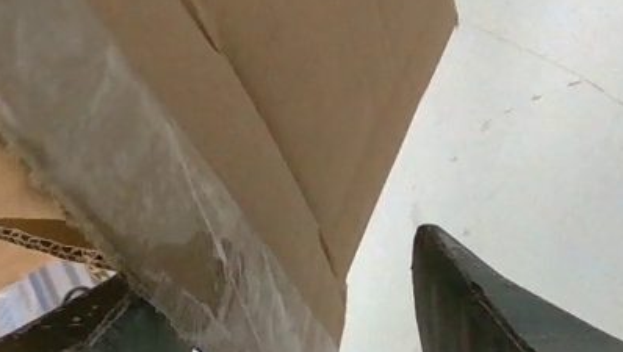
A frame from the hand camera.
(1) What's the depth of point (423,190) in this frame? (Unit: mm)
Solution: It's 357 mm away.
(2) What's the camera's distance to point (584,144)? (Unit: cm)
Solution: Approximately 30.6 cm.
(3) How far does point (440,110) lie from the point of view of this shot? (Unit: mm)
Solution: Its depth is about 359 mm.
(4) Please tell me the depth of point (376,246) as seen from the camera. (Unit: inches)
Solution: Estimated at 14.6 in.
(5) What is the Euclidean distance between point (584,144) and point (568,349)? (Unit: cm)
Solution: Somewhere around 24.7 cm.
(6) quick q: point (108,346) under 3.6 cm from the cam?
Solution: no
